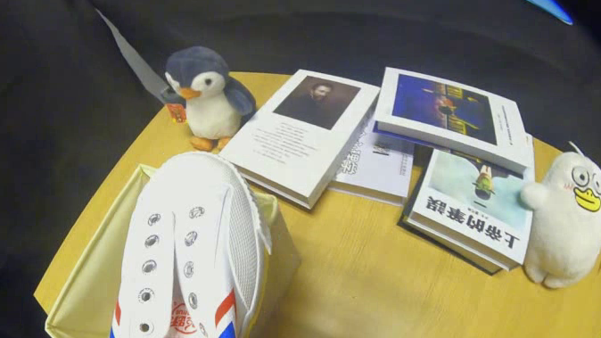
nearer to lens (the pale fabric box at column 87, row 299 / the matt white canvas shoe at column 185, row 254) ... matt white canvas shoe
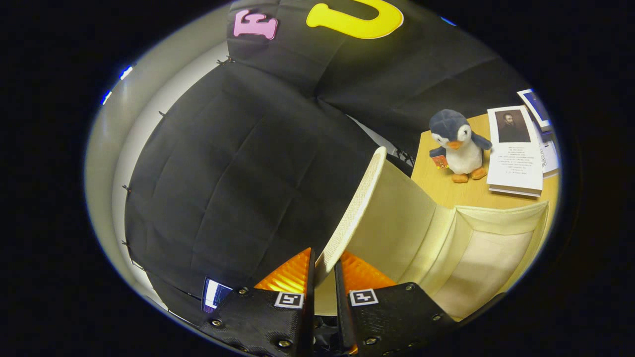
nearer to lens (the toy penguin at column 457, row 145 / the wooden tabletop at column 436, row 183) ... toy penguin
